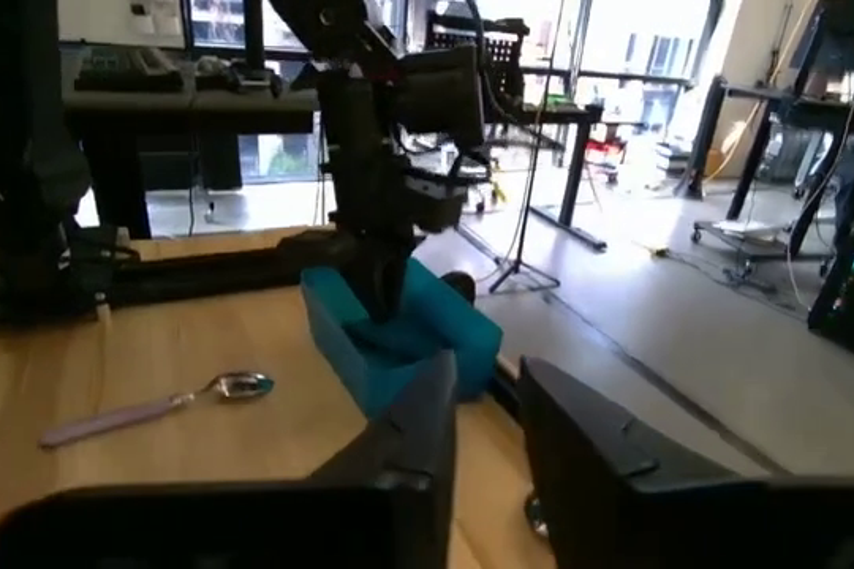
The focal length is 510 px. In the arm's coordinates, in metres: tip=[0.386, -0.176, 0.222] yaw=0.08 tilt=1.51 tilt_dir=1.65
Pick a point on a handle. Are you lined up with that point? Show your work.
Handle: at (122, 418)
Spot straight below the gripper: below the image
Offset right in the image ≈ -0.247 m
Offset up in the image ≈ 0.225 m
Image right, in the arm's axes = (cos(yaw), sin(yaw)) = (cos(0.08), sin(0.08)) = (0.997, 0.080)
Image up, in the arm's axes = (-sin(yaw), cos(yaw)) = (-0.080, 0.997)
Move = offset right × image right + offset up × image up = -0.247 × (0.997, 0.080) + 0.225 × (-0.080, 0.997) = (-0.264, 0.205) m
New position = tip + move = (0.386, -0.176) + (-0.264, 0.205) = (0.122, 0.029) m
Length of the move = √((-0.264)² + 0.205²) = 0.334 m
Lined up (within 0.02 m)? 0.334 ≥ 0.02, so no
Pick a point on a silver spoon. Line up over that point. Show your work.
Silver spoon: at (239, 384)
Spot straight below the gripper: below the image
Offset right in the image ≈ -0.175 m
Offset up in the image ≈ 0.276 m
Image right, in the arm's axes = (cos(yaw), sin(yaw)) = (cos(0.08), sin(0.08)) = (0.997, 0.080)
Image up, in the arm's axes = (-sin(yaw), cos(yaw)) = (-0.080, 0.997)
Move = offset right × image right + offset up × image up = -0.175 × (0.997, 0.080) + 0.276 × (-0.080, 0.997) = (-0.197, 0.261) m
New position = tip + move = (0.386, -0.176) + (-0.197, 0.261) = (0.189, 0.085) m
Length of the move = √((-0.197)² + 0.261²) = 0.327 m
Lined up before moving (within 0.02 m)? 0.327 ≥ 0.02, so no
